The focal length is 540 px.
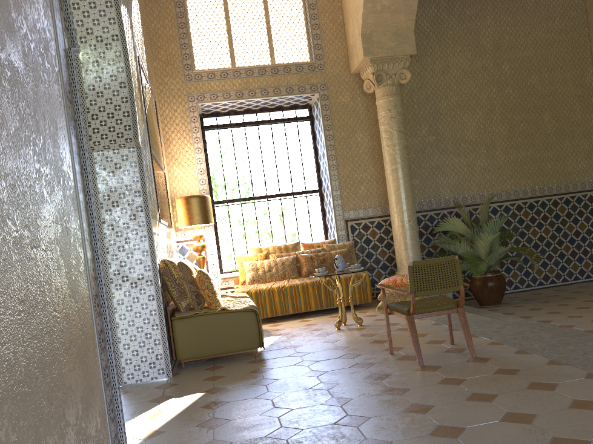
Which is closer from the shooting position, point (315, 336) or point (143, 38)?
point (315, 336)

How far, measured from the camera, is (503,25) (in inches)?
533

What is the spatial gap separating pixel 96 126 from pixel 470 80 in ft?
31.5

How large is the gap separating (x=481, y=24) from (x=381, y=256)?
6238 millimetres

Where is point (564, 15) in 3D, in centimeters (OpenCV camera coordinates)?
(674, -519, 1379)

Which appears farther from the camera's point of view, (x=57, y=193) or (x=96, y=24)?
(x=96, y=24)

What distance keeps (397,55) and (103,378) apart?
405 inches

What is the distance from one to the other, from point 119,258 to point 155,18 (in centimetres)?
729

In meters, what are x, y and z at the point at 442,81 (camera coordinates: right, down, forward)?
(3.54, -3.39, 13.20)

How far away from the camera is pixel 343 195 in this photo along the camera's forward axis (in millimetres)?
12680

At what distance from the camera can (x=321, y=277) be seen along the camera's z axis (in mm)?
11504

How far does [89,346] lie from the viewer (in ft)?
10.4

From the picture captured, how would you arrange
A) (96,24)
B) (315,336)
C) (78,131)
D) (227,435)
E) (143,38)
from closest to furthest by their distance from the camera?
(78,131)
(227,435)
(96,24)
(315,336)
(143,38)

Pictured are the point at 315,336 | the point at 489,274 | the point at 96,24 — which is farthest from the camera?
the point at 489,274

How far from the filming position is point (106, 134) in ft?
22.9

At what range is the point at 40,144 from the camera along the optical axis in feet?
9.15

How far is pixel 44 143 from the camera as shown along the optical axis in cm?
287

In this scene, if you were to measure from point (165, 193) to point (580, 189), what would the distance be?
10.2 meters

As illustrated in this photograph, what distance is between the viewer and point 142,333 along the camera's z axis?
7020 millimetres

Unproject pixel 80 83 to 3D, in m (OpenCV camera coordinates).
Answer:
(-2.80, -1.79, 7.04)

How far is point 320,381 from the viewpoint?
5.98 meters

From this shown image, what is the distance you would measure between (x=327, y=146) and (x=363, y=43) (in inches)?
93.4
